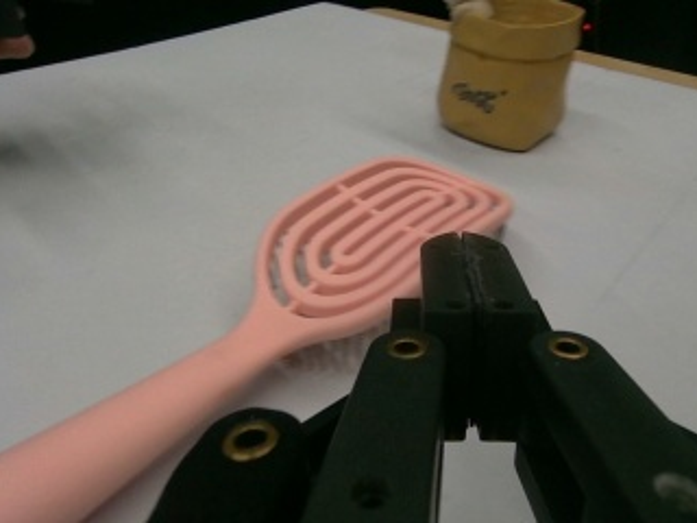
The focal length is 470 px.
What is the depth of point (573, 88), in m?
0.393
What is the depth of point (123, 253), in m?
0.227
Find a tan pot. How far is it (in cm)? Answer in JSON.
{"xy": [510, 49], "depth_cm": 26.4}
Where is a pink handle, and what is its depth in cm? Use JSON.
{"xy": [46, 482], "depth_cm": 12.1}
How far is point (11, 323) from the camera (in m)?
0.193
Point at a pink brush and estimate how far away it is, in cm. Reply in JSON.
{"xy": [336, 262], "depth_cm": 17.5}
